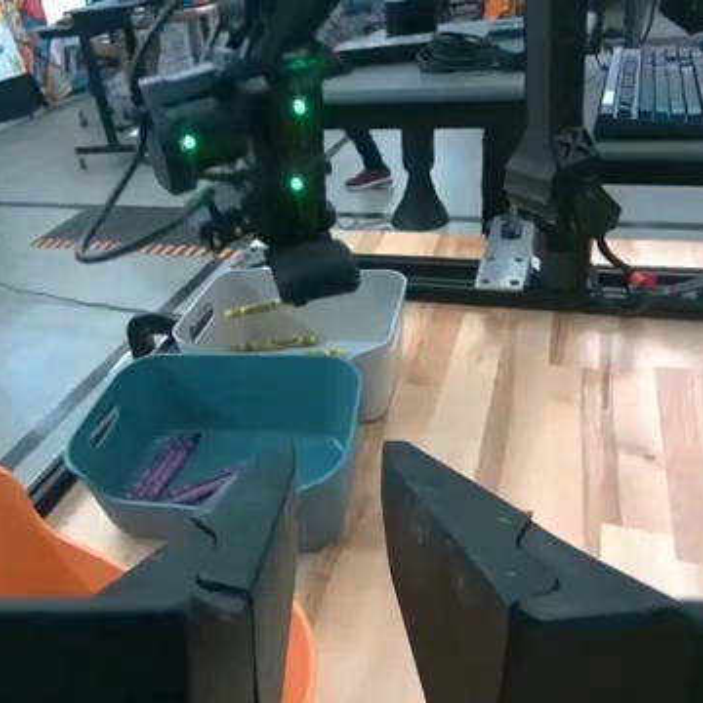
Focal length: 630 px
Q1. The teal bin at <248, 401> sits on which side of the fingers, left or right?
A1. Left.

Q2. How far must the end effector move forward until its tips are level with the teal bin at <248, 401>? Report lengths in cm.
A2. 39.4 centimeters.

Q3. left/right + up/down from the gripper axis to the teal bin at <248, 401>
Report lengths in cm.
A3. 4.0 centimeters left, 16.2 centimeters down.

